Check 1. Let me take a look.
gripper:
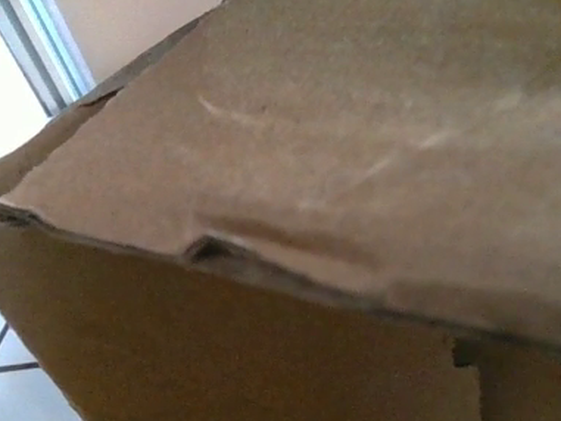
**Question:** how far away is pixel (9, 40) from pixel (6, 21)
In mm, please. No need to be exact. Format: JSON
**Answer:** {"result_mm": 15}

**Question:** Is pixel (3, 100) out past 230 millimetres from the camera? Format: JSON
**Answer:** {"result": true}

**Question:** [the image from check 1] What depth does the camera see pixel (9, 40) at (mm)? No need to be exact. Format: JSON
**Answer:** {"result_mm": 488}

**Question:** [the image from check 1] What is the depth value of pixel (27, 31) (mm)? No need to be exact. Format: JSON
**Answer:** {"result_mm": 491}

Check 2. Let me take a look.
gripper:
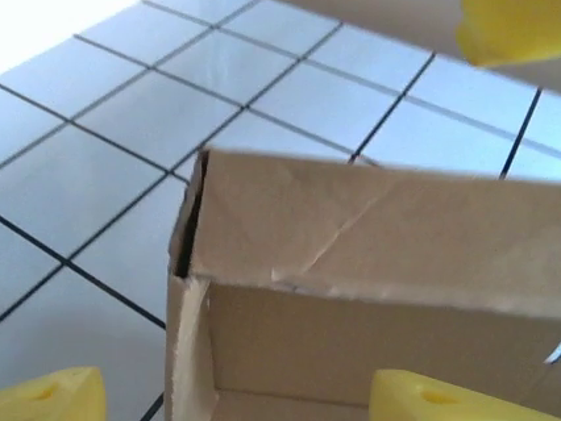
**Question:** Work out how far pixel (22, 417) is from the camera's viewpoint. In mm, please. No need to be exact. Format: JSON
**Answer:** {"result_mm": 69}

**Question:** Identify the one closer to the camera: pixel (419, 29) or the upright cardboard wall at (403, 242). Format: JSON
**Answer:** {"result": "upright cardboard wall at (403, 242)"}

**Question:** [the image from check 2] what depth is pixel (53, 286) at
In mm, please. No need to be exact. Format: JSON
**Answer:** {"result_mm": 289}

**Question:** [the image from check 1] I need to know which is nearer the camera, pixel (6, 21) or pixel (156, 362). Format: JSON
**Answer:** {"result": "pixel (156, 362)"}

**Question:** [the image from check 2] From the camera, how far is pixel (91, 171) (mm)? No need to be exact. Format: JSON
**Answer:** {"result_mm": 357}

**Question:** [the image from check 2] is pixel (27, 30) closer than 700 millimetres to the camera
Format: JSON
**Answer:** {"result": true}

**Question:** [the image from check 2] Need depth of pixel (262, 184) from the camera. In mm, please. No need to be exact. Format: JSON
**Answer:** {"result_mm": 147}

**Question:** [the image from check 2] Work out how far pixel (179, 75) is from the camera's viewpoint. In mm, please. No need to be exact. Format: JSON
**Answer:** {"result_mm": 455}

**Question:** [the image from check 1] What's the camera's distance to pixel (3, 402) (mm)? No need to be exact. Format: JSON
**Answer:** {"result_mm": 242}

